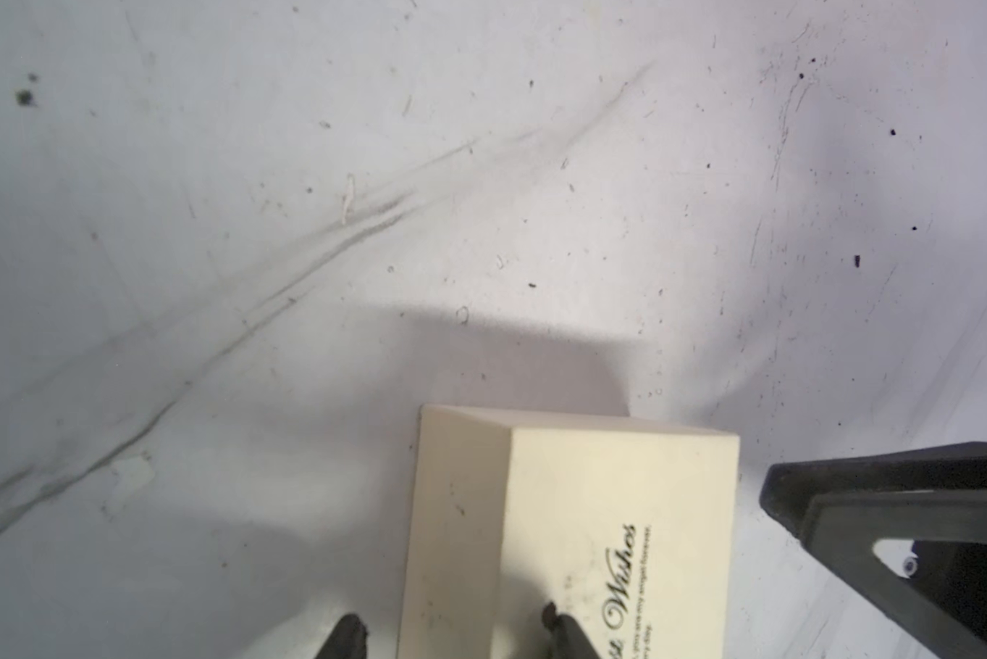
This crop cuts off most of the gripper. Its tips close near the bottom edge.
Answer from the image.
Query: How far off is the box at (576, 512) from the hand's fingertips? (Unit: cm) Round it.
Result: 3 cm
